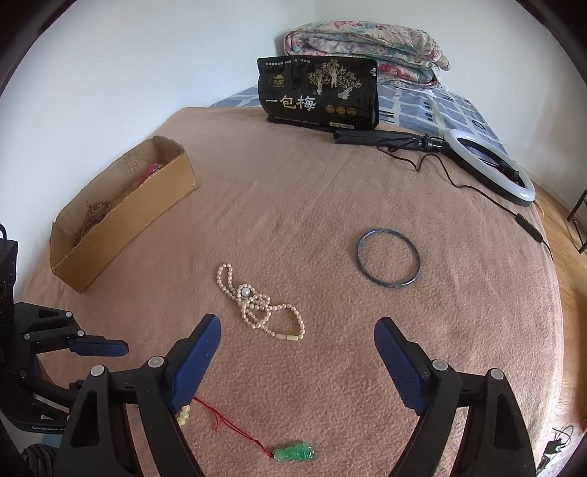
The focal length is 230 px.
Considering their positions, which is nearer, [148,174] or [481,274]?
[481,274]

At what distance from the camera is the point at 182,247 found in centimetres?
23.9

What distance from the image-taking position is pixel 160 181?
0.802 feet

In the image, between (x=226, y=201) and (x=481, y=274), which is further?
(x=226, y=201)

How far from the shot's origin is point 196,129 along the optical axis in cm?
44.7

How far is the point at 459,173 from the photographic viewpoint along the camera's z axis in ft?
0.993

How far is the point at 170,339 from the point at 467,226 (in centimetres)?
37.0

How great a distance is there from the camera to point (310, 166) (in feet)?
1.030

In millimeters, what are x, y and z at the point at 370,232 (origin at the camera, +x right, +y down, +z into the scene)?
(81, -24, 233)

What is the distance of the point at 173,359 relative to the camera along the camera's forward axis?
72mm

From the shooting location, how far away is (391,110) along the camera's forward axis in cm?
50.7

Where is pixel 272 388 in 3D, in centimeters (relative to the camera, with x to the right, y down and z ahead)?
(-1.8, 10.5, 15.4)

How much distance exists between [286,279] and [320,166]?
0.622 feet

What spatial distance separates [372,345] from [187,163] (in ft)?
1.007

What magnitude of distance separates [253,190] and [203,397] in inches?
9.67

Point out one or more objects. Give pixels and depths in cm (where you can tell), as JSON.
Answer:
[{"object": "cardboard box", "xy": [121, 217], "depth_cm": 22.1}, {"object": "green pendant", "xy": [294, 453]}, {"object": "pearl necklace", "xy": [257, 303]}, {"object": "dark bangle", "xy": [389, 261]}]

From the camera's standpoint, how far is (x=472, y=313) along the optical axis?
0.556ft

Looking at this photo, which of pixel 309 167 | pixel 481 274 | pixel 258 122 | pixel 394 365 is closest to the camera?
pixel 394 365
